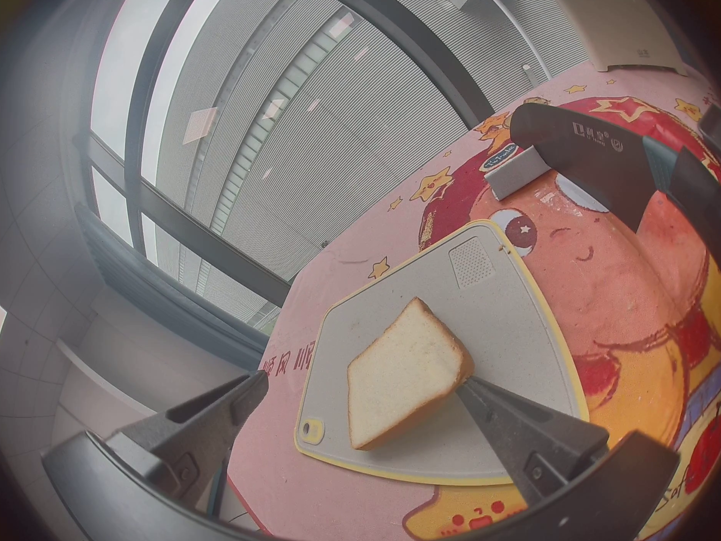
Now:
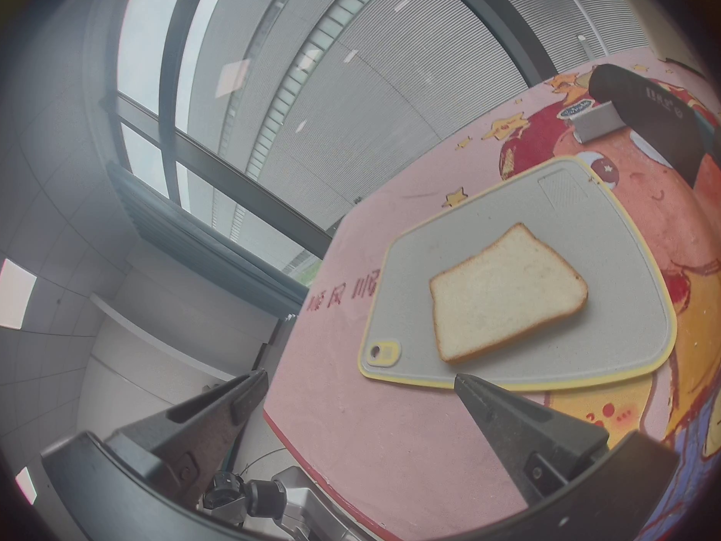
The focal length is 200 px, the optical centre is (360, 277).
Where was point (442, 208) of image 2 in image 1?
[368, 279]
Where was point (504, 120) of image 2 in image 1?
[431, 178]
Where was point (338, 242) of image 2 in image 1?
[288, 306]
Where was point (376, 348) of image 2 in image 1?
[307, 425]
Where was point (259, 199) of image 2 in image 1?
[220, 253]
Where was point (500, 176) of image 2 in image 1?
[418, 246]
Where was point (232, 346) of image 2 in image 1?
hidden
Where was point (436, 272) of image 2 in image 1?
[354, 352]
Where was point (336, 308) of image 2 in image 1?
[282, 377]
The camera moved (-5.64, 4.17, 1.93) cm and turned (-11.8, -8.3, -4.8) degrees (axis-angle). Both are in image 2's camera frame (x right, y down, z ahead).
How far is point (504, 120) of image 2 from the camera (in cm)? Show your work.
Match in image 1: (431, 178)
Lens distortion: too large to triangulate
Depth ≈ 22.7 cm
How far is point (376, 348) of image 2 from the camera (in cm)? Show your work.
Match in image 1: (307, 425)
Lens distortion: too large to triangulate
Depth ≈ 20.1 cm
